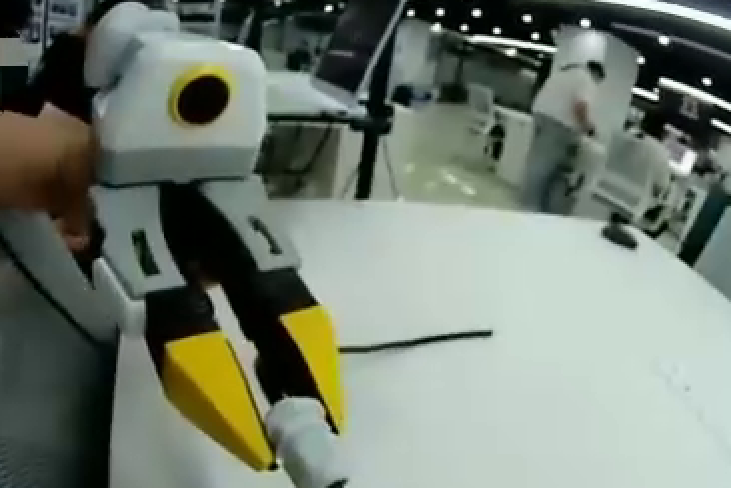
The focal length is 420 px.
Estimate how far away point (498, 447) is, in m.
0.289
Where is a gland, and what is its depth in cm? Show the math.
Position in the image: (298, 441)
Endpoints: (276, 461), (333, 431)
Size in pixels = √((333 − 276)² + (461 − 431)²) = 64 px
Physical size ≈ 2.0 cm
Distance = focal length × physical size / size in pixels = 420 × 2.0 / 64 = 13.1 cm
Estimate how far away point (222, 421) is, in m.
0.128
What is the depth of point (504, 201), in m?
3.401
